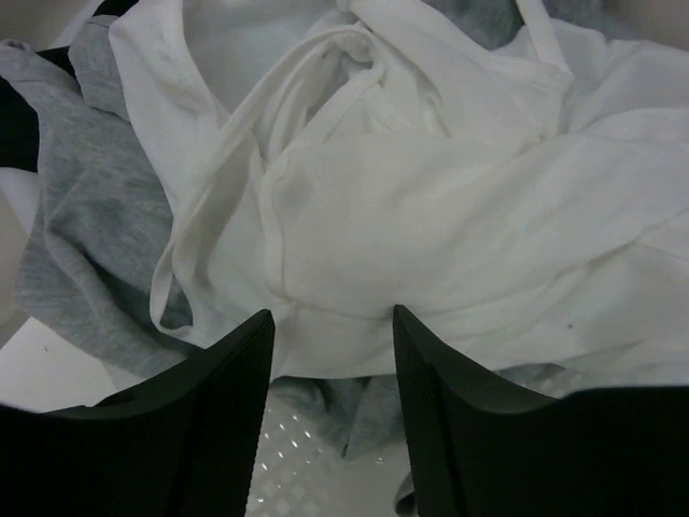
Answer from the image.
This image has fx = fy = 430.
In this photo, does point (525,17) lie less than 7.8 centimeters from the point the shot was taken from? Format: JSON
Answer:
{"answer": false}
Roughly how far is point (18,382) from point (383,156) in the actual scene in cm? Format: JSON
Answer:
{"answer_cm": 39.0}
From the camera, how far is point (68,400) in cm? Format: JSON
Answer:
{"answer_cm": 34.3}
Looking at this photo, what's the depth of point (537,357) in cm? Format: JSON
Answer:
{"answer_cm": 16.8}
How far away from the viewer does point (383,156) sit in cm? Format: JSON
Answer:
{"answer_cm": 15.0}
